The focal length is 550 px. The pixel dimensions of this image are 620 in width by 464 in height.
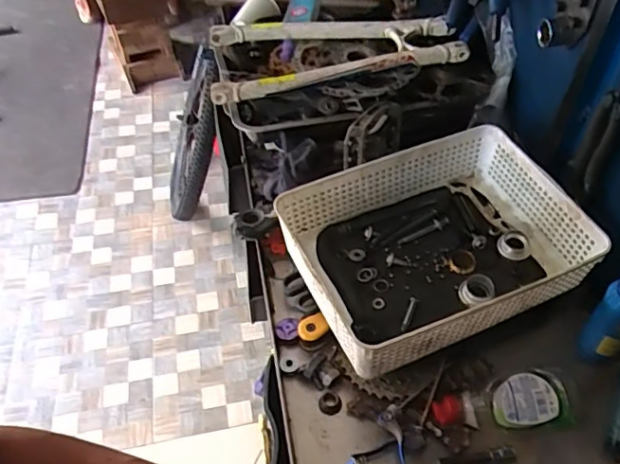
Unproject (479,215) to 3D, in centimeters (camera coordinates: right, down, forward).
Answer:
(22.8, -2.2, 72.1)

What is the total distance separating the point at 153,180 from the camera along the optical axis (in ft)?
6.91

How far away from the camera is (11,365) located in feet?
5.22

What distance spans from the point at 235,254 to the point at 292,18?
104.5 centimetres

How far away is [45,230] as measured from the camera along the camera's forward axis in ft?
6.34

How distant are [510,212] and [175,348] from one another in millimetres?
1191

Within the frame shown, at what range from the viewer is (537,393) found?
56.6 centimetres

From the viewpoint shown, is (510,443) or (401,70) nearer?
(510,443)

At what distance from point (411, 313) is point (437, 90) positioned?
0.37 metres

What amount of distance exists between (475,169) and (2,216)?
179.1 centimetres

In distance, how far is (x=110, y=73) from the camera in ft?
8.33

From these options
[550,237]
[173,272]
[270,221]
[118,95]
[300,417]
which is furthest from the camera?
[118,95]

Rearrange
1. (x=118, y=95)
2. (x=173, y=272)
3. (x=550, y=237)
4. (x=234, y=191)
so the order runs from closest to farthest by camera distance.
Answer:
(x=550, y=237) < (x=234, y=191) < (x=173, y=272) < (x=118, y=95)

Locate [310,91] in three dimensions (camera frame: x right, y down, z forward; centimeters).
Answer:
(0.3, -20.2, 81.1)

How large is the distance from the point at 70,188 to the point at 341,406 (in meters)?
1.76

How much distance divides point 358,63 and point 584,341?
0.49 meters

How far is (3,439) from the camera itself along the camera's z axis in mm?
394

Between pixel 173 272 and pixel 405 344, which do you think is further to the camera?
pixel 173 272

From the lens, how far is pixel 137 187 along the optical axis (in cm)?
209.0

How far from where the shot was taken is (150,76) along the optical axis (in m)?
2.40

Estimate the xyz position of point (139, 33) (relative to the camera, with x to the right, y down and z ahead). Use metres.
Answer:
(-0.673, -0.789, 2.323)

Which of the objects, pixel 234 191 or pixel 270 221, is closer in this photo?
pixel 270 221

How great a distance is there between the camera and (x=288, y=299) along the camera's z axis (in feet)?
2.34
